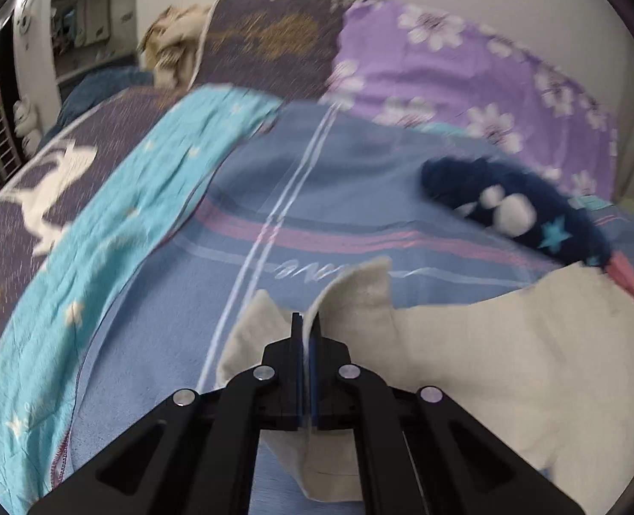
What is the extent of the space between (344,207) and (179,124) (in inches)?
11.92

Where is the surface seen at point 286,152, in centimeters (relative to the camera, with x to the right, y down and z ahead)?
(-4.5, -15.4, 36.2)

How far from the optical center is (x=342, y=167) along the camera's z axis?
392 millimetres

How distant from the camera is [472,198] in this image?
0.329 metres

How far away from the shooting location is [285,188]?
1.132ft

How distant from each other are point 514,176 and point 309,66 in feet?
2.354

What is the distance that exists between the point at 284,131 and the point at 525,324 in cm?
41.8

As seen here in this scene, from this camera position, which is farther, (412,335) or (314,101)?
(314,101)

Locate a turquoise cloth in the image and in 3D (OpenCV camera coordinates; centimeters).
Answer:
[118, 232], at (-20.8, -2.5, 21.8)

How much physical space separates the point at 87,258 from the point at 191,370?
159 mm

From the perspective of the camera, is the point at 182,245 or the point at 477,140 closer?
the point at 182,245

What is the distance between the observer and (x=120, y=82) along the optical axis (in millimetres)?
493

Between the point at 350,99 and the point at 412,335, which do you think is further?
the point at 350,99

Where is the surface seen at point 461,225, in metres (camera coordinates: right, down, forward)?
(0.202, -0.045, 0.325)

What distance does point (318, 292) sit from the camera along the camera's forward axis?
0.787 ft

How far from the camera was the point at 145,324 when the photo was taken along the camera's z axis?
0.594ft

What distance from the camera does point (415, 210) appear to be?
0.327m

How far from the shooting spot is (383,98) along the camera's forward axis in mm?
695
